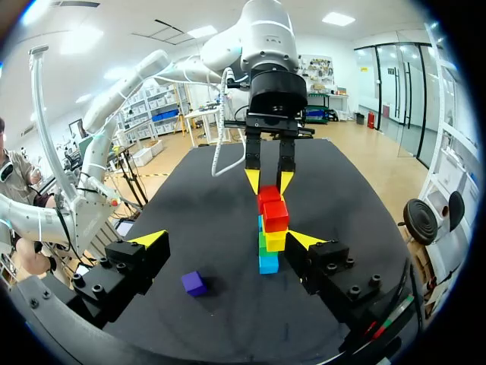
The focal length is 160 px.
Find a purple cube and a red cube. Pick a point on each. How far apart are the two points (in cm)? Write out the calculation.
Purple cube: pixel (194, 287), depth: about 19.6 cm
Red cube: pixel (276, 214), depth: about 19.1 cm
Gap across the image: about 16.3 cm
Depth gap = 19.6 - 19.1 = 0.5 cm
Straight-line distance = sqrt(gap across the image^2 + depth gap^2) = sqrt(16.3^2 + 0.5^2) = 16.3 cm
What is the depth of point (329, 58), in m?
2.915
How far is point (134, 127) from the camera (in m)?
2.703
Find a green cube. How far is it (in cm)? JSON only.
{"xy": [267, 255], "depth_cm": 22.7}
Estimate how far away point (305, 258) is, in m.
0.071
